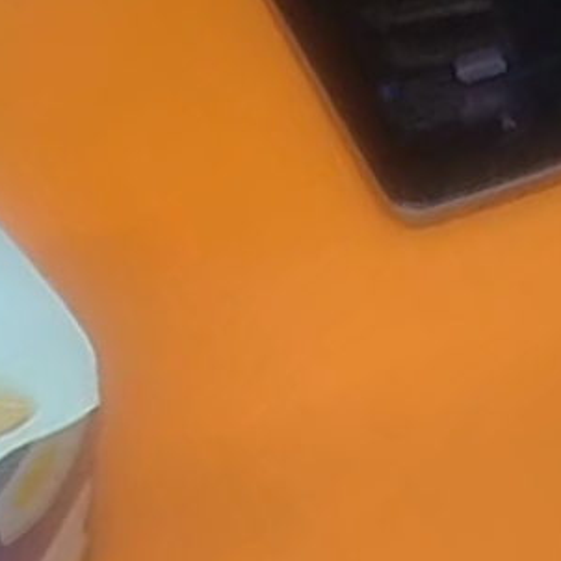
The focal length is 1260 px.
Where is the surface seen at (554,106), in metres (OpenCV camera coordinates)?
(0.079, -0.050, 0.363)

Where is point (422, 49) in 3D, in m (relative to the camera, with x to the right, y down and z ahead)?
(0.043, -0.069, 0.376)

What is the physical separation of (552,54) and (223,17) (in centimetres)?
10.1

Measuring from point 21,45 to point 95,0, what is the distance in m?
0.029

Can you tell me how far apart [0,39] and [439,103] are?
139 millimetres

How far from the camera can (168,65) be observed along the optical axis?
0.385 meters

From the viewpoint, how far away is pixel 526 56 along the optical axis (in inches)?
14.77

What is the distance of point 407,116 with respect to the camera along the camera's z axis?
361 millimetres

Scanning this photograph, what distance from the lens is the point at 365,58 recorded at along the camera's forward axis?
0.374 m

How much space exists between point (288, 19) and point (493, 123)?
0.243 ft

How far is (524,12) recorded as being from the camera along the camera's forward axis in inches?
15.15

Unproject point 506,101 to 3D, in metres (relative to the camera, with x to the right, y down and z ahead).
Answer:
(0.066, -0.052, 0.364)

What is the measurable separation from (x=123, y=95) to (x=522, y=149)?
11.9 cm

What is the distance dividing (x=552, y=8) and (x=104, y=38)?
0.139 meters

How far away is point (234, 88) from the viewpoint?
37.5 centimetres

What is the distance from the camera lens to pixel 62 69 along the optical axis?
0.387 m

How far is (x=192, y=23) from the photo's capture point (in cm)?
39.3

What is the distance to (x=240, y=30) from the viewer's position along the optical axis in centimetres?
38.8
